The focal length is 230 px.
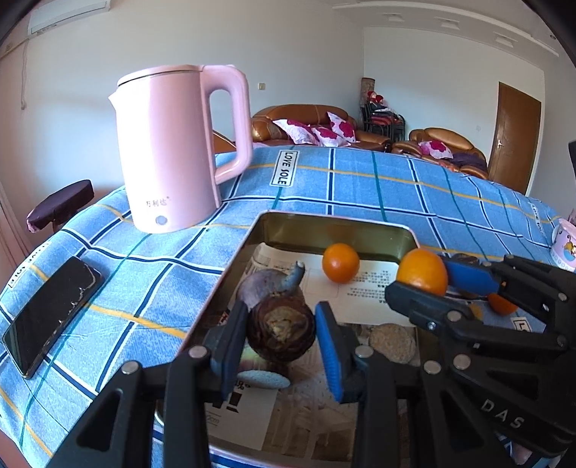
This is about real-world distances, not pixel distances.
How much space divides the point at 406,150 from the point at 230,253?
3.41 m

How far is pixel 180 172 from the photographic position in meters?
0.26

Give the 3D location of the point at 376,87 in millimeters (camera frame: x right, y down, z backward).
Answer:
(1698, -2839, -3563)

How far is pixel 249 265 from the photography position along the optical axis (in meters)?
0.21

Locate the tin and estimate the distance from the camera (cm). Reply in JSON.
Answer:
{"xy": [337, 222], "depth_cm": 21.8}

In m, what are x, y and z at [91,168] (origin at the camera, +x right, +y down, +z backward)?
(-1.666, -0.600, -1.385)

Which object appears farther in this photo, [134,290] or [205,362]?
[134,290]

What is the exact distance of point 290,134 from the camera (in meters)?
2.15

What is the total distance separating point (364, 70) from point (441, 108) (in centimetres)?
166.6

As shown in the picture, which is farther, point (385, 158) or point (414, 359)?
point (385, 158)

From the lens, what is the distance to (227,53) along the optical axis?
1848 millimetres

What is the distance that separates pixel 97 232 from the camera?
0.811ft

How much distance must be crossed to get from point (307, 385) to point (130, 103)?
32.9cm

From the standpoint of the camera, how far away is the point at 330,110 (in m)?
2.94

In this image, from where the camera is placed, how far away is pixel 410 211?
0.31m

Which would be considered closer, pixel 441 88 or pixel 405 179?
pixel 405 179

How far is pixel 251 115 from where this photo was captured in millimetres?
2408

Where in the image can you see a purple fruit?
[267, 286]

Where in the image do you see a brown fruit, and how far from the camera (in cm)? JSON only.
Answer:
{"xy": [282, 334], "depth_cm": 10.1}
